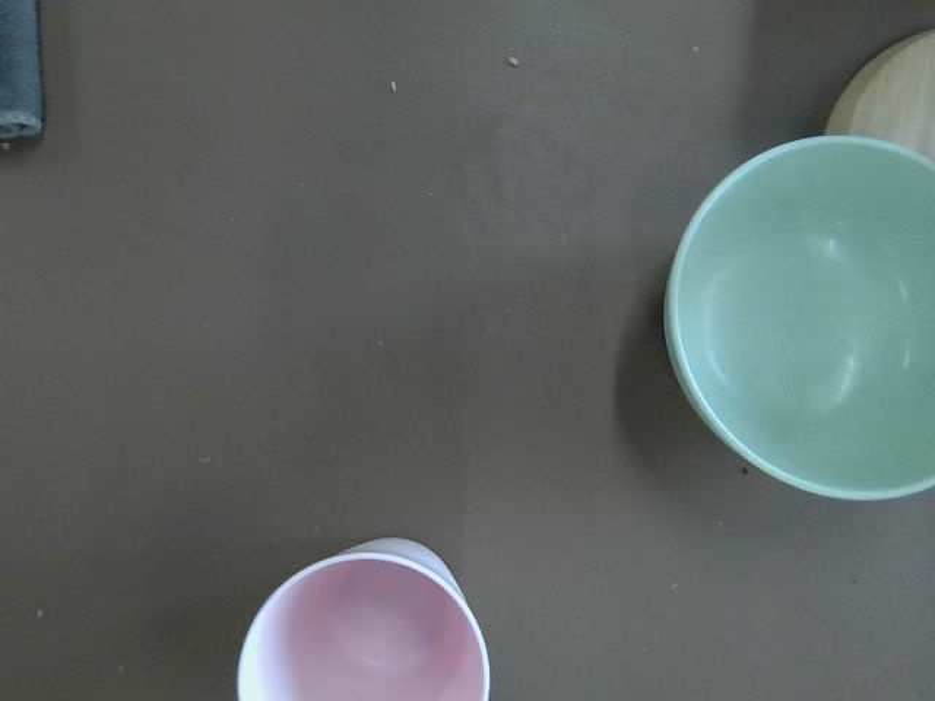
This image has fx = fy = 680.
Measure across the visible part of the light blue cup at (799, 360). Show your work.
Real size ≈ 12.7 cm
Opposite edges: (799, 140), (799, 487)
Apparent size = 487 − 140 = 347 px
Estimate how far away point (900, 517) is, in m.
0.295
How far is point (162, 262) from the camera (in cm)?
30.5
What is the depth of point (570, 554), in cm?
29.3
